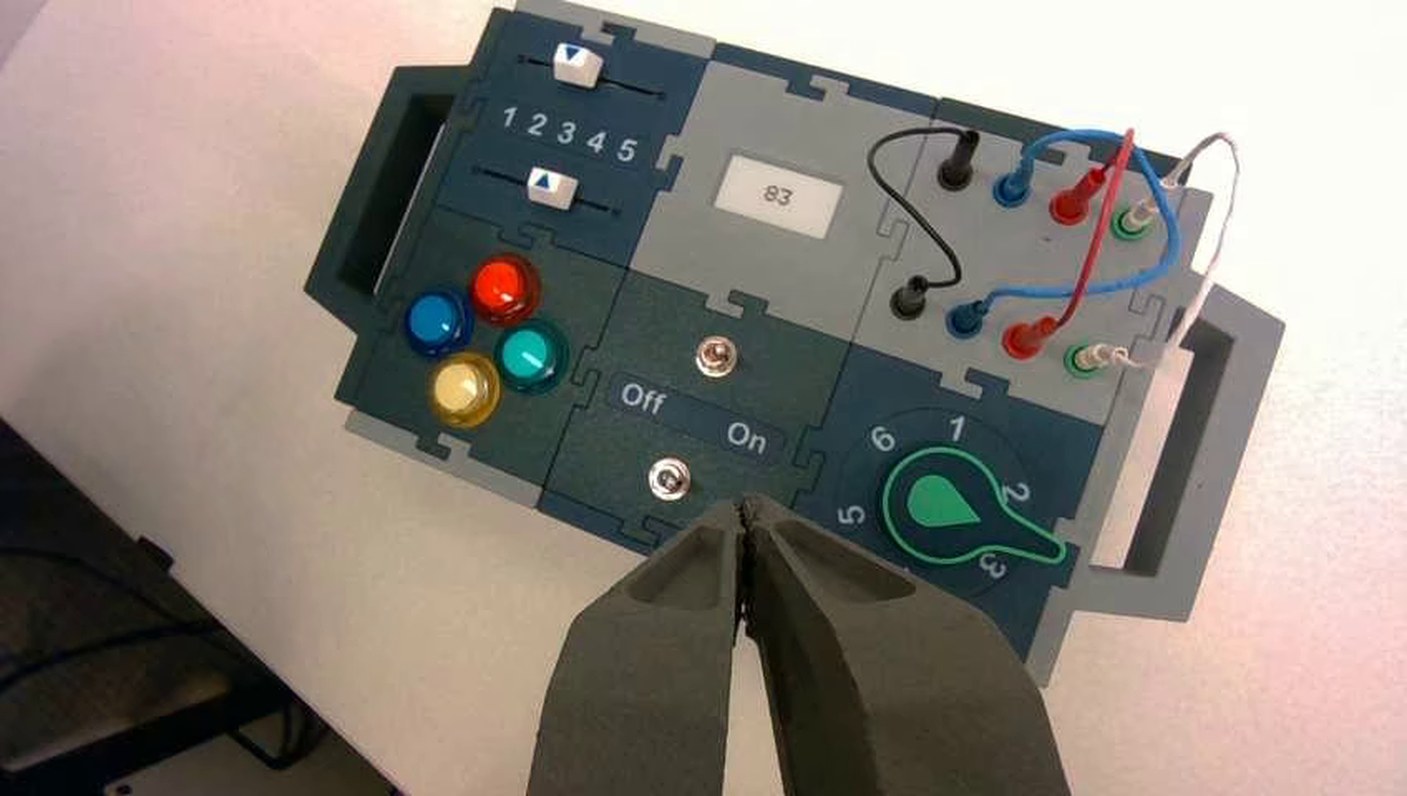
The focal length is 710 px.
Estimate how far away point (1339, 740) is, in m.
0.275
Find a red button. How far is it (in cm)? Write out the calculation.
Location: (505, 291)
Opposite edges: (470, 289), (540, 289)
Span in pixels = 540 - 470 = 70 px
Actual span ~ 3.0 cm
Distance = focal length * actual span / span in pixels = 710 * 3.0 / 70 = 30.4 cm
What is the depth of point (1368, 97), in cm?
29.8
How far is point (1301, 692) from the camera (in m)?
0.278
